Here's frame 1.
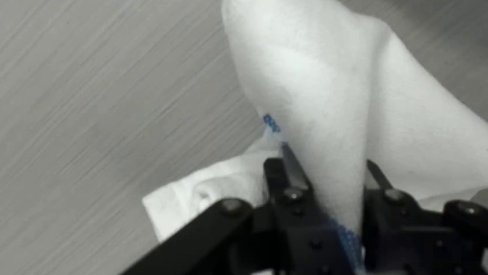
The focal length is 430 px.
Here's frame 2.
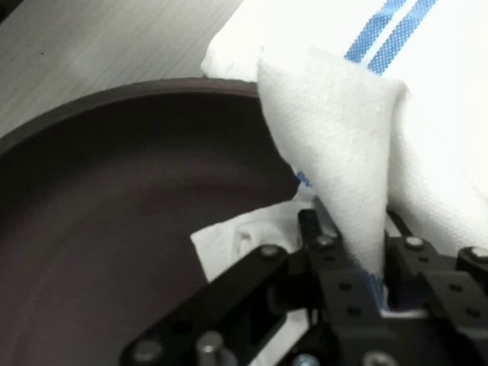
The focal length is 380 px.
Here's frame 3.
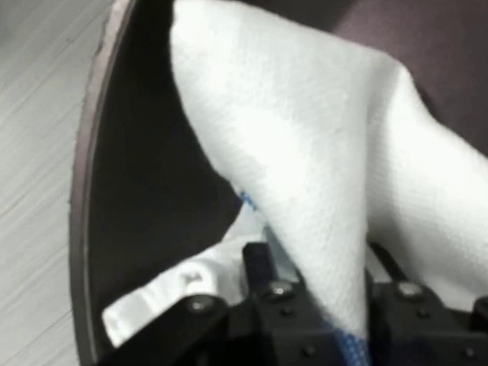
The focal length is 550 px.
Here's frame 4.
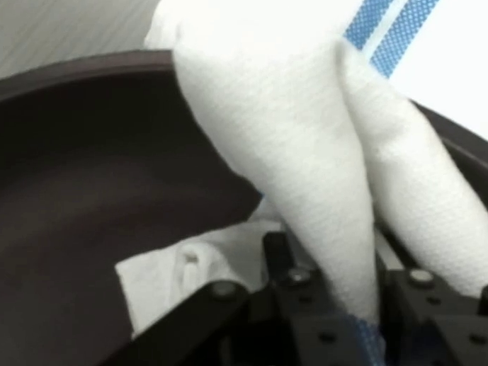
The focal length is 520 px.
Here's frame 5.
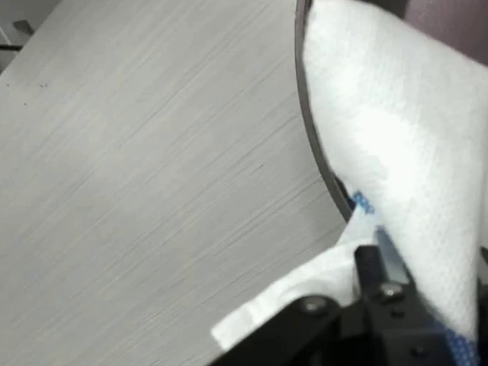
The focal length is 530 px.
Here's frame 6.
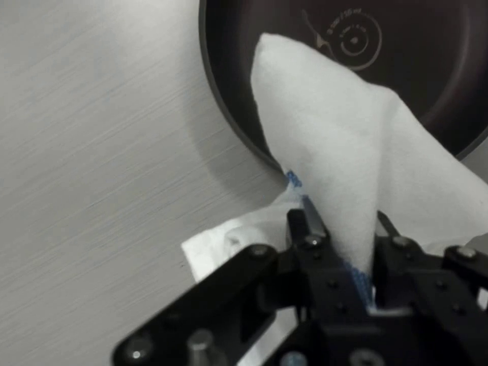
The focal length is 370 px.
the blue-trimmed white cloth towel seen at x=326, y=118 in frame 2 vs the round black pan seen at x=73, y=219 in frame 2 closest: The blue-trimmed white cloth towel.
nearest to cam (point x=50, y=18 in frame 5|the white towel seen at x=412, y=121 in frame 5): The white towel seen at x=412, y=121 in frame 5.
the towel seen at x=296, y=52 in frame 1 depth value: 14.2 cm.
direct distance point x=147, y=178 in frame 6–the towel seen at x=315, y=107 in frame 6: 31.8 cm.
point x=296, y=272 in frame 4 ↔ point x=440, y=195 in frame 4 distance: 4.4 cm.
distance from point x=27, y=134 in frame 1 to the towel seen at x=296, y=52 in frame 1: 21.2 cm.
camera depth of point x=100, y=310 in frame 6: 46.5 cm.
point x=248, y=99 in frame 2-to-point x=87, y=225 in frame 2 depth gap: 5.4 cm.
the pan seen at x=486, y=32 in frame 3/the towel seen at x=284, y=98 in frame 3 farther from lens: The pan.
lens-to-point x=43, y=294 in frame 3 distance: 22.9 cm.
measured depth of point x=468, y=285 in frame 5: 12.7 cm.
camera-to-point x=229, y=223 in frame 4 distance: 18.7 cm.
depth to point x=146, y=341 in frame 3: 10.5 cm.
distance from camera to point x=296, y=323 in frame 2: 17.9 cm.
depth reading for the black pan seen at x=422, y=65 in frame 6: 38.0 cm.
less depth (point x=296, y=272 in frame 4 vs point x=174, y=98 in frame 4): Point x=296, y=272 in frame 4.
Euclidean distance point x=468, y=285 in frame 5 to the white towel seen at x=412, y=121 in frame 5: 4.5 cm.
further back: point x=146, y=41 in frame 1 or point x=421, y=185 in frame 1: Point x=146, y=41 in frame 1.
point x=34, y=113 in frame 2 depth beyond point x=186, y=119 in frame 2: 7.3 cm.
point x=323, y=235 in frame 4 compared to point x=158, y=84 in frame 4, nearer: Point x=323, y=235 in frame 4.
